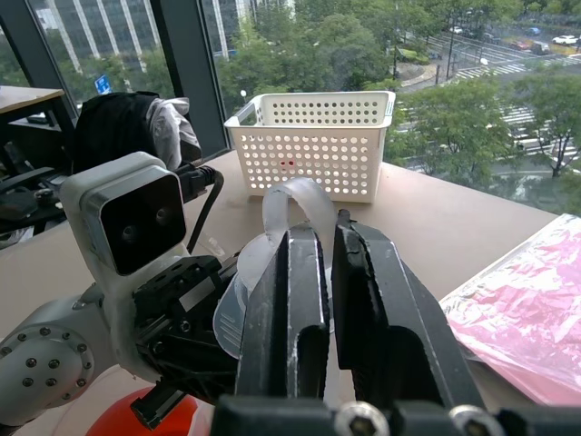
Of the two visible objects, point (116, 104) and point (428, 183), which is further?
point (116, 104)

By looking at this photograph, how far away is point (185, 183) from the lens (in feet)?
0.568

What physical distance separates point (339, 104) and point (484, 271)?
35.1cm

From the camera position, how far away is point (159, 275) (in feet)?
0.570

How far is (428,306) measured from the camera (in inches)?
2.58

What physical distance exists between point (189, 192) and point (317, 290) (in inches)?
4.84

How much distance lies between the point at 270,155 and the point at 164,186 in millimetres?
405

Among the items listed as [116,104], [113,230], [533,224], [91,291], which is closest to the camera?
[113,230]

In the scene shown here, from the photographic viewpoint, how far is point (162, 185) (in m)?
0.156

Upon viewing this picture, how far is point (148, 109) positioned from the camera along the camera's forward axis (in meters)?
0.971

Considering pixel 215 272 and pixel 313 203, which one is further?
pixel 215 272

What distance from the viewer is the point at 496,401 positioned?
0.276 metres

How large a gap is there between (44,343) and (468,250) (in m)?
0.418

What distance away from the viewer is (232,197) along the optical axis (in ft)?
2.033

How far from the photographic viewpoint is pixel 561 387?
25.5cm

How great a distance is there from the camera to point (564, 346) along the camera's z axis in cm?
28.0

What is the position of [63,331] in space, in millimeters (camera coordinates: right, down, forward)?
(-122, 61, 198)

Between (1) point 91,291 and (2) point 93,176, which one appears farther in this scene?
(1) point 91,291

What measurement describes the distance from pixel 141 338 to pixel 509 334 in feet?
0.947

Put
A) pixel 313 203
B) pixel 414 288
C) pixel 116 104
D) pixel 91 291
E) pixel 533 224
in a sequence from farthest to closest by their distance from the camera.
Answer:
pixel 116 104
pixel 533 224
pixel 91 291
pixel 313 203
pixel 414 288

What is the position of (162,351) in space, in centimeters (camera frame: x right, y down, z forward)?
(-5.2, 5.6, 15.4)

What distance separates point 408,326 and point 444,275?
37.2 cm

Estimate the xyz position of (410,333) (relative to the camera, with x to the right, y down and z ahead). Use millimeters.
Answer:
(21, 19, 61)
